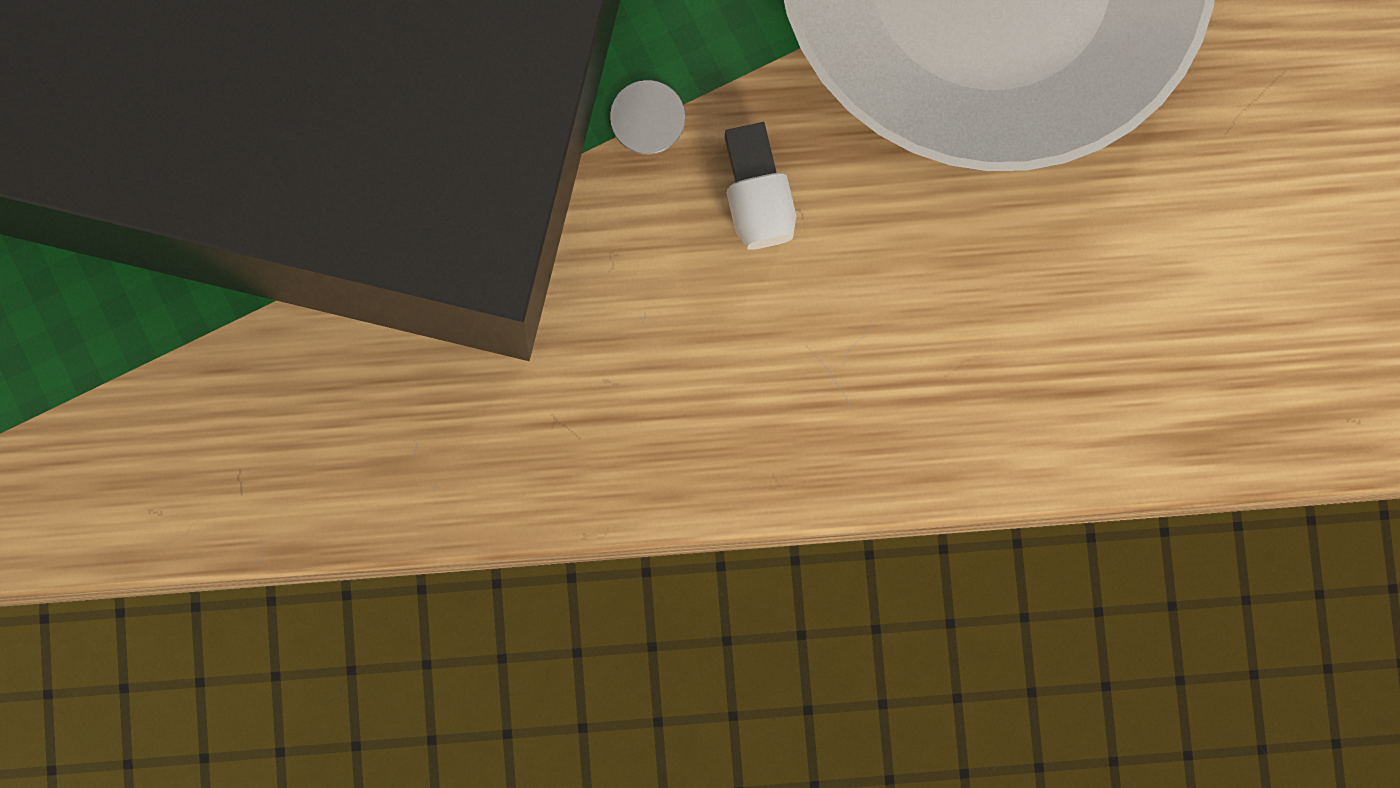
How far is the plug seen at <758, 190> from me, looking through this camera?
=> roughly 964 millimetres
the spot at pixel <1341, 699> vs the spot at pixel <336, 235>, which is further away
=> the spot at pixel <1341, 699>
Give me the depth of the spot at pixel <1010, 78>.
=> roughly 987 millimetres
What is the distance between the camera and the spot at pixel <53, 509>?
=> roughly 960 millimetres
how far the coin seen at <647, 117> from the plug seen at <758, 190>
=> roughly 48 millimetres
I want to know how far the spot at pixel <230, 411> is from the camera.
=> roughly 966 millimetres
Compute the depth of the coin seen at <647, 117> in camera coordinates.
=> roughly 983 millimetres
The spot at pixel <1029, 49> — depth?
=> roughly 989 millimetres
